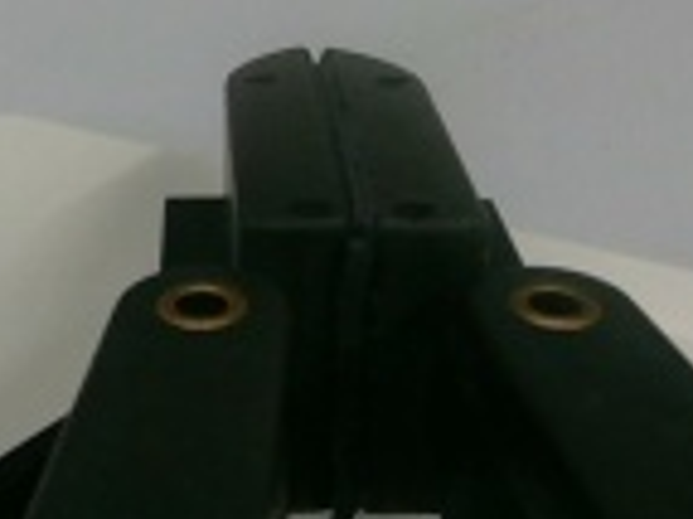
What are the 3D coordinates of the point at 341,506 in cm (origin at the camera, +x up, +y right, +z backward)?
(-2.0, -0.1, -8.9)

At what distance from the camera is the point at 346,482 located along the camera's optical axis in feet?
0.292

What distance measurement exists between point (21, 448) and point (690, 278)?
7.7 centimetres

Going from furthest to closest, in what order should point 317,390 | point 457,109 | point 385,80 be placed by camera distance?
point 457,109 > point 385,80 > point 317,390

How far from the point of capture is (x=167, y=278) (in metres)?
0.079

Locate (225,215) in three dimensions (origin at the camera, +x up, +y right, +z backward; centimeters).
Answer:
(0.4, -1.1, -9.3)

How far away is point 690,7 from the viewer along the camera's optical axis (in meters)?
0.184

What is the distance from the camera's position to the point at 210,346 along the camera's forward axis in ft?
0.237

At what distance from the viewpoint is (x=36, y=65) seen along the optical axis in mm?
160

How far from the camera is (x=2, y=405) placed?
10.1 centimetres

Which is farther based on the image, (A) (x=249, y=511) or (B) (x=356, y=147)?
(B) (x=356, y=147)

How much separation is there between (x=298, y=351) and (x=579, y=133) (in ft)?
0.312

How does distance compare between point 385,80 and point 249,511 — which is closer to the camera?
point 249,511

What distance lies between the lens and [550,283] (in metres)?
0.082

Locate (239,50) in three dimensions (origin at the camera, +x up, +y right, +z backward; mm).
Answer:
(34, -17, -167)

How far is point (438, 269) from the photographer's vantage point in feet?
0.279

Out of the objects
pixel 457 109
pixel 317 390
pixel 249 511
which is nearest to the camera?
pixel 249 511

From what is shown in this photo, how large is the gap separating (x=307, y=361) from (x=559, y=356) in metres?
0.022

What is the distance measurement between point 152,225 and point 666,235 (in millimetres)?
83

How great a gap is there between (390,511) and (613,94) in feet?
0.336

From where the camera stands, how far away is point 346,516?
9.0cm

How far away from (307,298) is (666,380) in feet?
0.090
